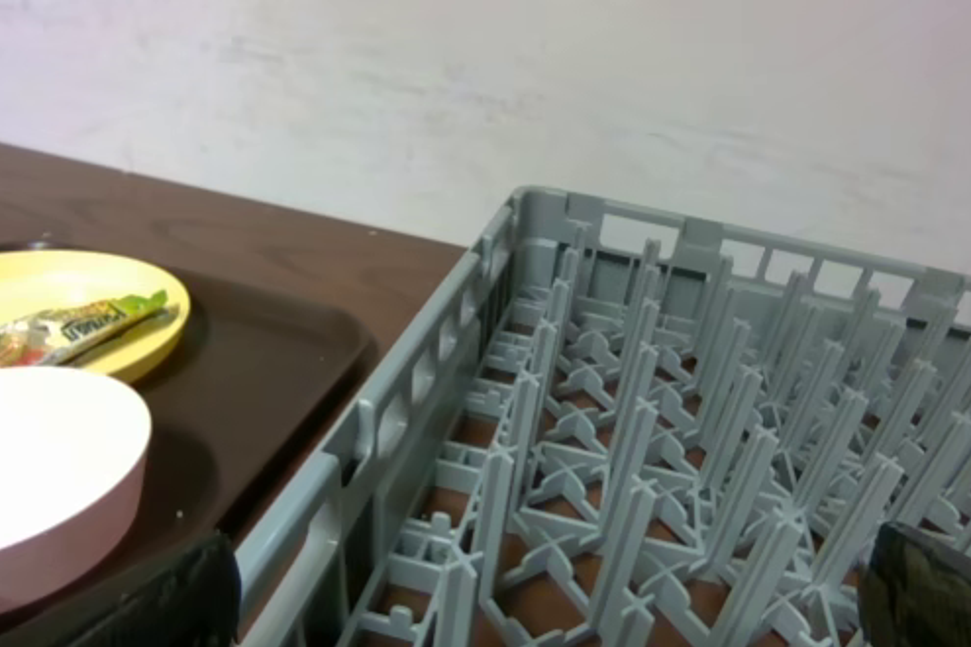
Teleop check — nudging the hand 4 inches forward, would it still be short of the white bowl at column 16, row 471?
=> Yes.
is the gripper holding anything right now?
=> no, it doesn't seem to be holding anything.
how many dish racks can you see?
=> just one
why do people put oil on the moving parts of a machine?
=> oil cuts down friction, so the parts move smoothly and wear out more slowly.
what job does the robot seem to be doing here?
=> it looks like it's clearing used dishes off a tray and loading them into a rack.
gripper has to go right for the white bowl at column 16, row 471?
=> No.
